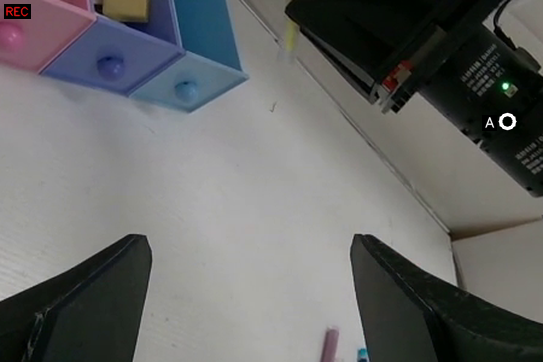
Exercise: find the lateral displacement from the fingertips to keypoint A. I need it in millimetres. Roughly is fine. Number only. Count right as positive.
151
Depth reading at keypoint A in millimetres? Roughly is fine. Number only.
283
